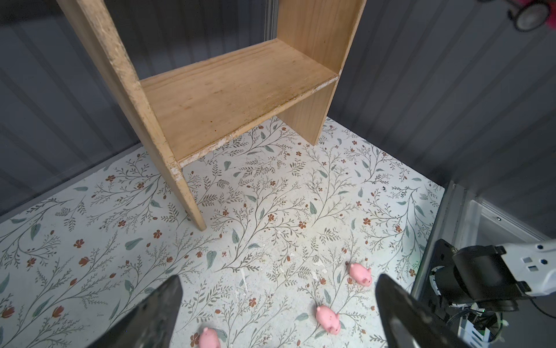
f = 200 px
1. What movement along the gripper's own three axes takes its tips to the pink toy at (327, 318)?
A) 88 mm right; 275 mm down; 137 mm forward B) 88 mm left; 275 mm up; 137 mm forward C) 88 mm left; 275 mm down; 137 mm forward D) 88 mm right; 275 mm up; 137 mm forward
A) 88 mm right; 275 mm down; 137 mm forward
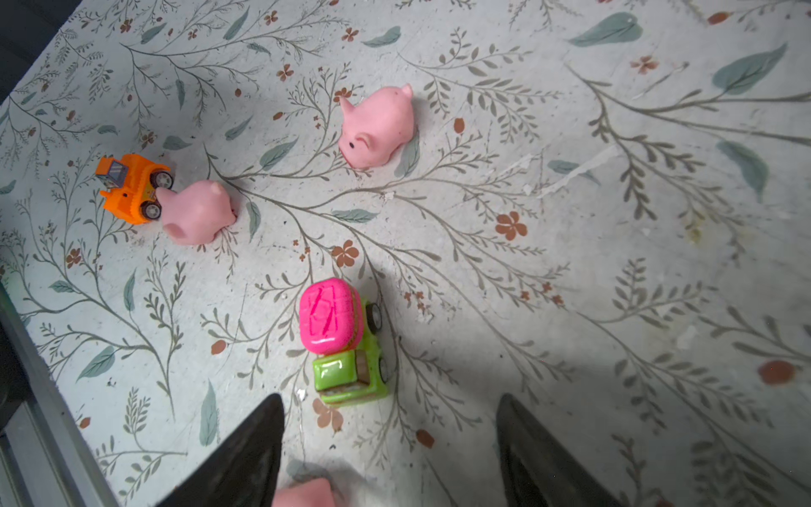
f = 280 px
2. What movement along the gripper's own three axes takes its tips to the pink toy at (378, 122)?
A) 4 mm left; 75 mm down; 97 mm forward B) 4 mm left; 75 mm up; 97 mm forward
B) 4 mm left; 75 mm up; 97 mm forward
